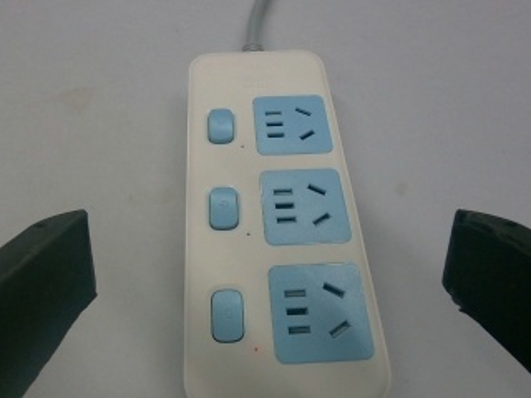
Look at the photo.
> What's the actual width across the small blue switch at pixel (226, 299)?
0.4 inches
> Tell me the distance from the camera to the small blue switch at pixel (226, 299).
5.1 inches
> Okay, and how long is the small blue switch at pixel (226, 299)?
0.7 inches
